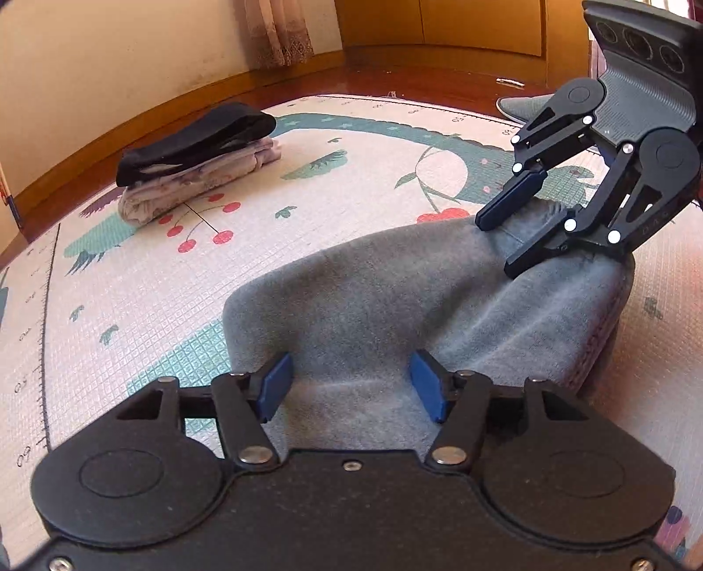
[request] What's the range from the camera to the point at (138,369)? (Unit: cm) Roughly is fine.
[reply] 21 cm
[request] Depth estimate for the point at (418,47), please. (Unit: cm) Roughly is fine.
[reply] 115 cm
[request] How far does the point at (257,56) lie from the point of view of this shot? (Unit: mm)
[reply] 1159 mm
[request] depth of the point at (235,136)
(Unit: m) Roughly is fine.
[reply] 0.38 m
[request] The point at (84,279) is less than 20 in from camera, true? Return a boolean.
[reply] true
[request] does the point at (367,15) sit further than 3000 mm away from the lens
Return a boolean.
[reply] false
